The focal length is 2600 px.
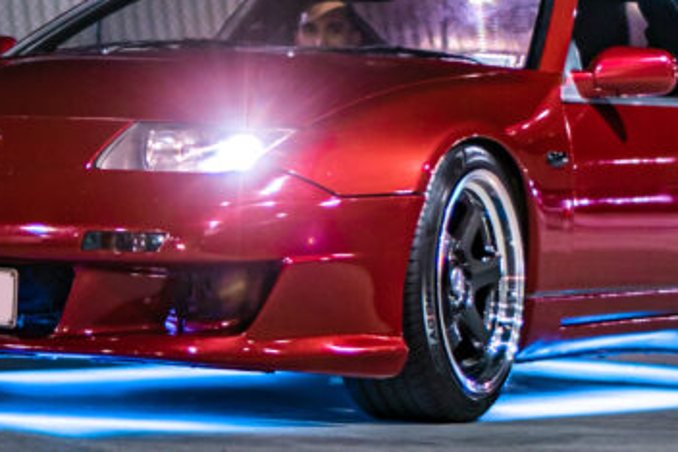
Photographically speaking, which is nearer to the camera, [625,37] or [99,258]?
[99,258]

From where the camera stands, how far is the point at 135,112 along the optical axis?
22.3 ft

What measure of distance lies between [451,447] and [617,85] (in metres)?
1.57

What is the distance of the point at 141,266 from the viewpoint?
21.6ft

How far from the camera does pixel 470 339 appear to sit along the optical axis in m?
7.16

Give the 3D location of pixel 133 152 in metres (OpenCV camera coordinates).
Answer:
(-0.53, -0.19, 6.72)

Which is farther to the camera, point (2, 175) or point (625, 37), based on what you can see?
point (625, 37)

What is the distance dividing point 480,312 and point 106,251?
45.6 inches

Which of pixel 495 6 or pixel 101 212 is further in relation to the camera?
pixel 495 6

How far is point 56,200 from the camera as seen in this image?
664cm

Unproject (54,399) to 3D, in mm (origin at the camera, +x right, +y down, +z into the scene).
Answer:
(-840, 513, 7682)

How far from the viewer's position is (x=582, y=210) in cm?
756

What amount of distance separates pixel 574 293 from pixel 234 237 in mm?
1404

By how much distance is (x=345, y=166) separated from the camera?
6709 millimetres

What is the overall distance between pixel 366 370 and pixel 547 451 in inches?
20.0

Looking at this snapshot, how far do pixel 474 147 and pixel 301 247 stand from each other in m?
0.75

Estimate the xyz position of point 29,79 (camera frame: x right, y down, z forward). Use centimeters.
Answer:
(-86, -41, 718)

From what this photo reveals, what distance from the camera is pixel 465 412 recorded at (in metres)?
7.13

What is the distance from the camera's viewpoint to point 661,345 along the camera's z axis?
820cm

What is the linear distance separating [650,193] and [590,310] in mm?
461

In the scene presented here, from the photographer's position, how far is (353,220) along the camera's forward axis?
670cm
